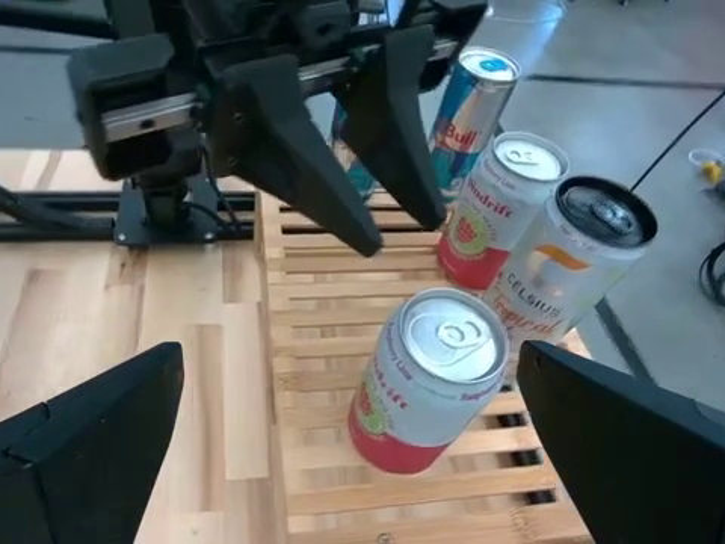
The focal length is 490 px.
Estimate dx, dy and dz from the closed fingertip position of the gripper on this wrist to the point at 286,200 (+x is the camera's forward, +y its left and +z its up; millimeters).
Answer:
(91, 30, 49)

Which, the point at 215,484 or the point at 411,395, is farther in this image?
the point at 215,484

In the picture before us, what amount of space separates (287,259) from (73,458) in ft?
1.17

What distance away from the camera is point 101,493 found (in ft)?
0.23

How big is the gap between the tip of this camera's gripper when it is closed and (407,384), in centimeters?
12.9

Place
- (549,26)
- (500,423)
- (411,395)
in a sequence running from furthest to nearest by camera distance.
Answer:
(549,26), (500,423), (411,395)

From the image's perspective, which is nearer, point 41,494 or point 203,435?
point 41,494

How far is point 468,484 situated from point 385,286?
0.16 meters

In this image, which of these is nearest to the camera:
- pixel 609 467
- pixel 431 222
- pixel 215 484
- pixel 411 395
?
pixel 609 467

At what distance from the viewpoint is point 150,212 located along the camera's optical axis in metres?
0.59

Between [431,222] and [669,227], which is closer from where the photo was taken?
[431,222]

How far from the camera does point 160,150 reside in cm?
18.8

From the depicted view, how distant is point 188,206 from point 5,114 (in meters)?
1.89

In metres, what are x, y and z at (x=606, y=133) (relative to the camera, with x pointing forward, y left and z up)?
(2.669, -1.249, 0.715)

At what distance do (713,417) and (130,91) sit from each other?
0.17 meters

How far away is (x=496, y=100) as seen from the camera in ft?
1.35

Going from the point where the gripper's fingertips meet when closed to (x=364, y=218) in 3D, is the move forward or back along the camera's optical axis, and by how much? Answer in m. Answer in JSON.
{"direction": "forward", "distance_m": 0.070}

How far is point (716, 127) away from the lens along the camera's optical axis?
2918 millimetres

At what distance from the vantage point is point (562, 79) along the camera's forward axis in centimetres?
298.8

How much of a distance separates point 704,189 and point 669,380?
4.043ft

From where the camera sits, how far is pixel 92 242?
0.59 meters

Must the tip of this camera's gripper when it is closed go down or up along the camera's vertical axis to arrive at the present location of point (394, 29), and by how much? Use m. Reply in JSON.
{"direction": "up", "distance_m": 0.125}

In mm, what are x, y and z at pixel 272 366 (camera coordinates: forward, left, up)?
(351, 66, -69)

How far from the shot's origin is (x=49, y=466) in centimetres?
5.7

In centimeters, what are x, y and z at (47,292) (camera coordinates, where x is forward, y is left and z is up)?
(53.1, 36.6, -2.4)

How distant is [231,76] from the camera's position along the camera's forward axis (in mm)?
159

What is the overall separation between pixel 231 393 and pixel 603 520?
1.515 feet
